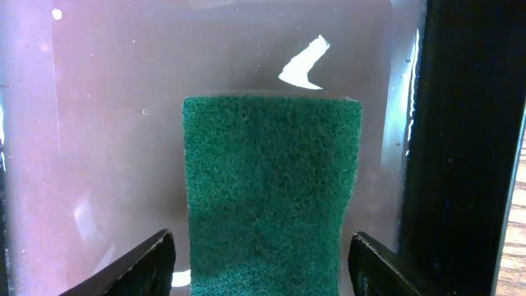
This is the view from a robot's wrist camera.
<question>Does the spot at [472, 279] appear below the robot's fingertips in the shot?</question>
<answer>yes</answer>
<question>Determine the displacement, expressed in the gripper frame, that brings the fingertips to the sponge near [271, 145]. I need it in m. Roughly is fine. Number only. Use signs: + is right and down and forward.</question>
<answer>(0.00, -0.04, 0.00)</answer>
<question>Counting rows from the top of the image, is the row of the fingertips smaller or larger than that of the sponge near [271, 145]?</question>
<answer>larger</answer>
